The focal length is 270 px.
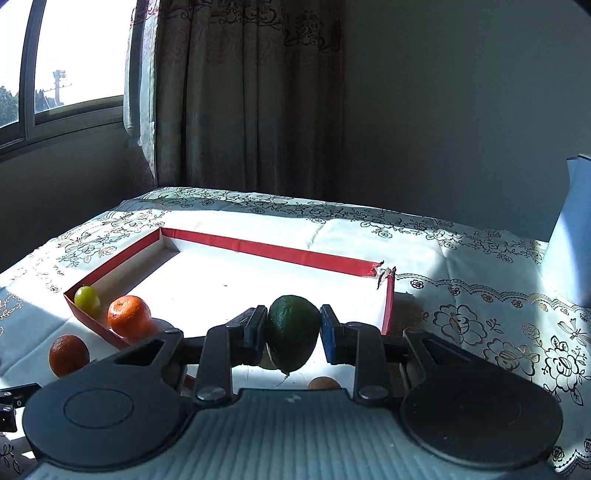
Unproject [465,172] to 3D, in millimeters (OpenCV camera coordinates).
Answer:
(699, -295, 934)

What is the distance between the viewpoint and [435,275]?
33.9cm

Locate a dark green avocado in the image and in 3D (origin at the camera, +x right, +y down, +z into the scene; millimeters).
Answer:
[293,332], at (0, 38, 116)

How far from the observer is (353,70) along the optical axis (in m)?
1.04

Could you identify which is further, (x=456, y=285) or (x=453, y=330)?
(x=456, y=285)

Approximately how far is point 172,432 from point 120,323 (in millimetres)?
214

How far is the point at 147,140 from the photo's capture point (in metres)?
0.66

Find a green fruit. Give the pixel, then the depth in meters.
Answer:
(87, 300), 0.227 meters

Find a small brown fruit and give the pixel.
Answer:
[324,383]

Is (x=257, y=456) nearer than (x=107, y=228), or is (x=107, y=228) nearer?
(x=257, y=456)

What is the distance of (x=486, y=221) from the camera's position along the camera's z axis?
37.26 inches

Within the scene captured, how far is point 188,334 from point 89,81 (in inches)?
35.22

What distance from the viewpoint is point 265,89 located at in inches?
32.08

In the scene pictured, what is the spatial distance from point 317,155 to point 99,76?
951mm

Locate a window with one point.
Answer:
[74, 74]

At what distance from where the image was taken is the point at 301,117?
41.07 inches

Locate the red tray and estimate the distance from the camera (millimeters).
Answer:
[266, 251], 332 millimeters

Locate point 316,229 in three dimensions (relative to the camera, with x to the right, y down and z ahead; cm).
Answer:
(4.0, -2.7, 45.1)

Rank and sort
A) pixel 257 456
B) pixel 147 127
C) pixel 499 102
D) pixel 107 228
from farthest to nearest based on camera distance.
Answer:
pixel 499 102, pixel 147 127, pixel 107 228, pixel 257 456

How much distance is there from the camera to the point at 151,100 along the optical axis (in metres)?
0.60

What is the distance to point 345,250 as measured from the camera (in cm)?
39.7

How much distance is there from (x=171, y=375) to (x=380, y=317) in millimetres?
224
